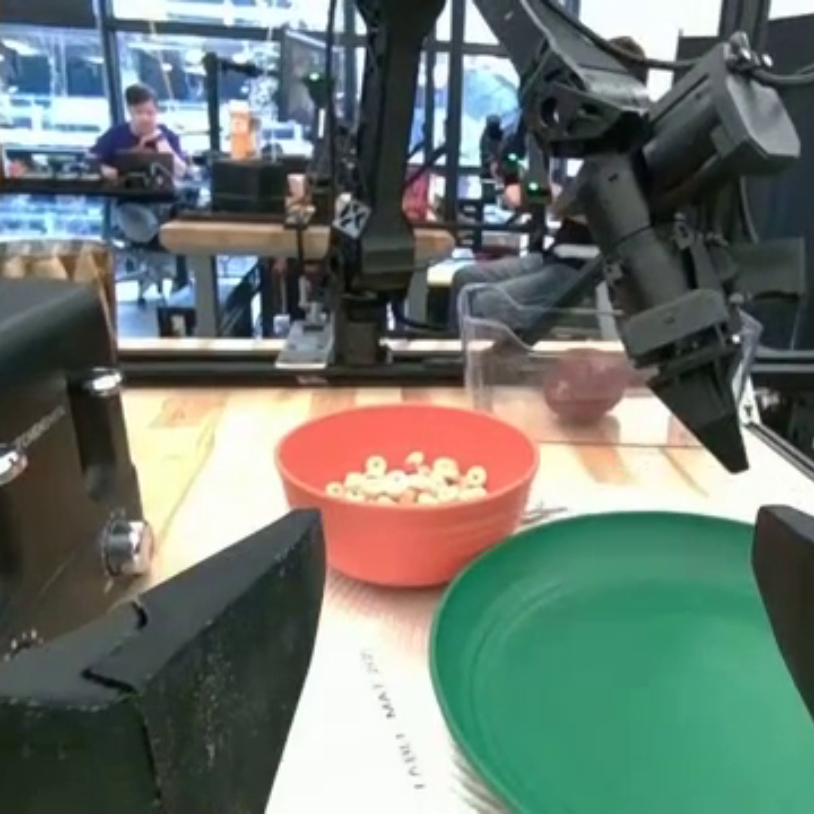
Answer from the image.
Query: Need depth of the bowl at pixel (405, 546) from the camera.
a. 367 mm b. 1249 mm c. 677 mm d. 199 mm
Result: a. 367 mm
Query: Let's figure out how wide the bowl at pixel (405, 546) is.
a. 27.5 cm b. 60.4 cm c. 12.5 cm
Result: c. 12.5 cm
